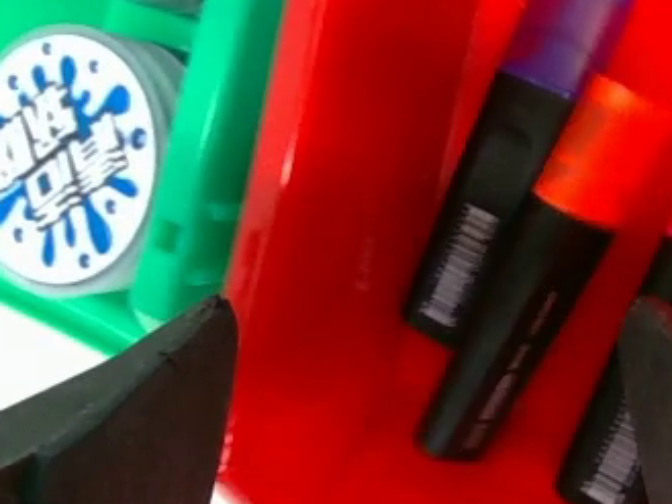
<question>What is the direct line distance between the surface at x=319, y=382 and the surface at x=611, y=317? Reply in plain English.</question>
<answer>The 3D distance between the surface at x=319, y=382 and the surface at x=611, y=317 comes to 8 centimeters.</answer>
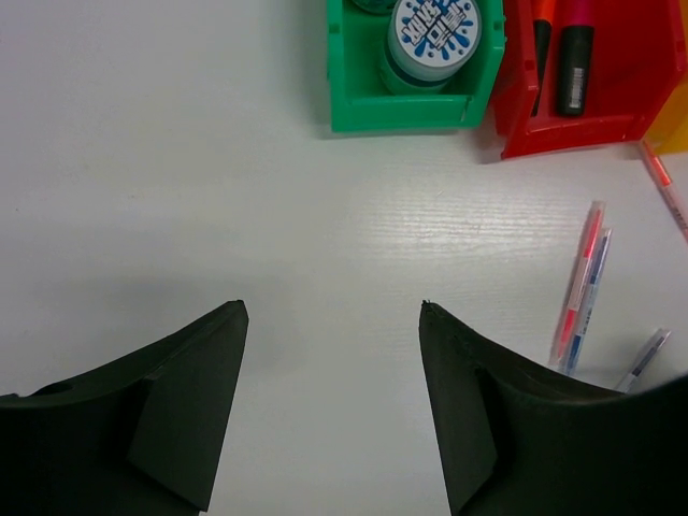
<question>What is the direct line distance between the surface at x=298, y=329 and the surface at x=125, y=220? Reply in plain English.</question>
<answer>The 3D distance between the surface at x=298, y=329 and the surface at x=125, y=220 comes to 17 centimeters.</answer>
